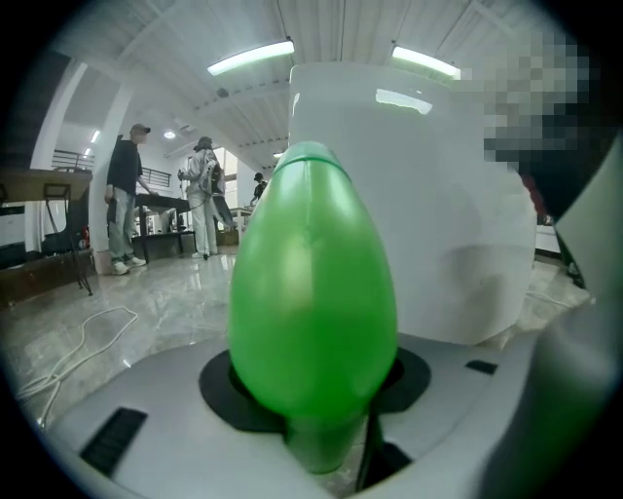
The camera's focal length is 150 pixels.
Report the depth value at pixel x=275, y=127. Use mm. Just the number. 3071
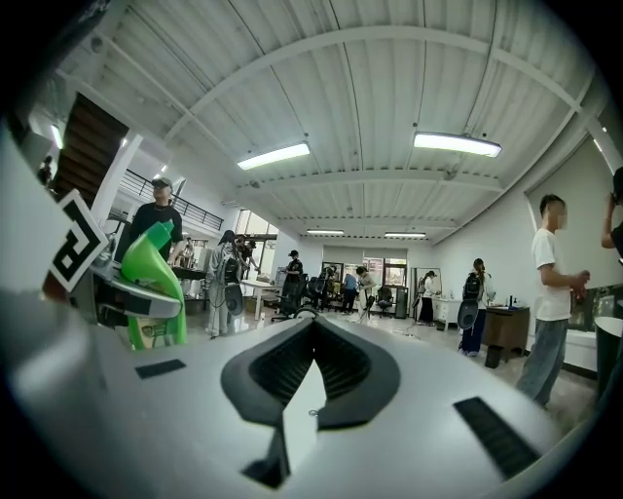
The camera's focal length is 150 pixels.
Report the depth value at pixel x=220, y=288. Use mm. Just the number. 1892
